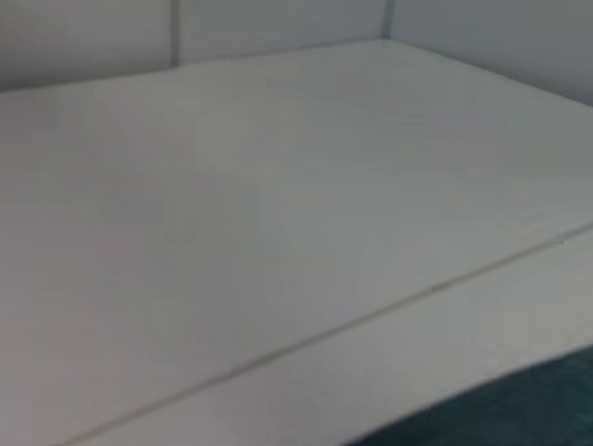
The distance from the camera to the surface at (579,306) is 0.450m.
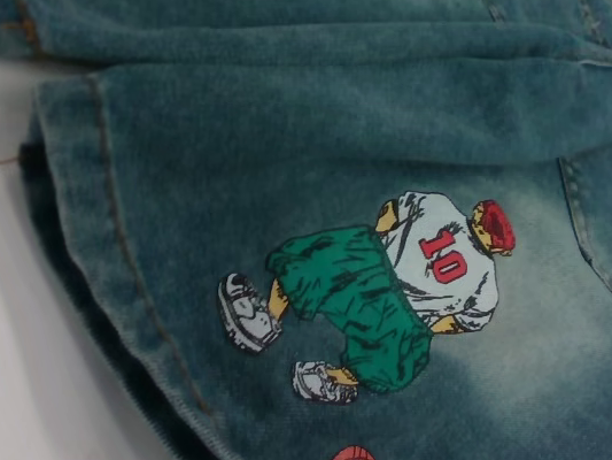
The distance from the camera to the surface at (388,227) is 0.263m.
